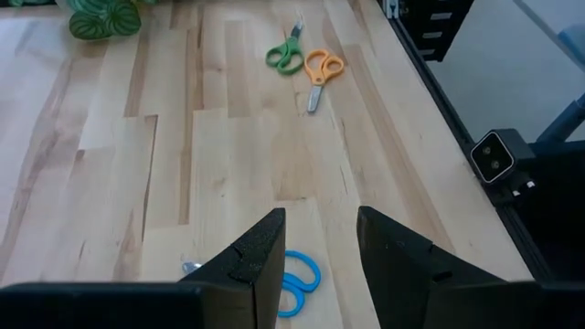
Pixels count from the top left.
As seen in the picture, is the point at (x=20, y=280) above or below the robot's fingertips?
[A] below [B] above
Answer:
A
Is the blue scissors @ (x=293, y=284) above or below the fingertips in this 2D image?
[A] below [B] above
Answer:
A
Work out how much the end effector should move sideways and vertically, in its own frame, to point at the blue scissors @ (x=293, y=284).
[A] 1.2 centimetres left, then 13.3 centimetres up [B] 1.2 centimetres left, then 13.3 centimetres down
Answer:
B
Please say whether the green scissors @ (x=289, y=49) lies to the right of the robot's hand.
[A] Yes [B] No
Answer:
B
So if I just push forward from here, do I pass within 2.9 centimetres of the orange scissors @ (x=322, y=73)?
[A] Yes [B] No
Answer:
B
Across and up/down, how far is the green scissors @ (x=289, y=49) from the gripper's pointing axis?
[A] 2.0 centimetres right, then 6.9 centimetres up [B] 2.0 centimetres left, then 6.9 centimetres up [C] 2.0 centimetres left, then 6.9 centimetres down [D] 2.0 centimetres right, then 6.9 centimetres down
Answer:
B
